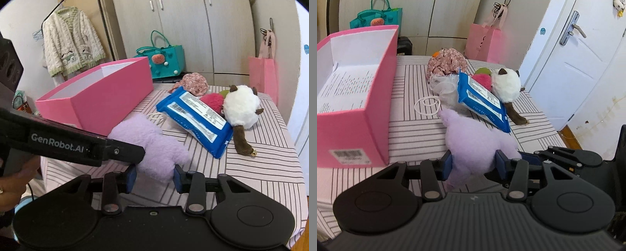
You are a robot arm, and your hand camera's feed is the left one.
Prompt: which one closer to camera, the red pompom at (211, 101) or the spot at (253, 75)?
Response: The red pompom at (211, 101) is the nearer one.

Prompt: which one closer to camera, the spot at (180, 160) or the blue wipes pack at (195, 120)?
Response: The spot at (180, 160) is the nearer one.

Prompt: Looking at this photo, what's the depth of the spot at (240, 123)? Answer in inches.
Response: Depth: 8.4 inches.

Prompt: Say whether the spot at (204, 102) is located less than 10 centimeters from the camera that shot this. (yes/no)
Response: no

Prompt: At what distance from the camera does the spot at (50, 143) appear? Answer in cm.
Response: 6.6 centimeters.

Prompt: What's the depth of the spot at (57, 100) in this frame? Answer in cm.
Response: 21.0 centimeters, roughly.

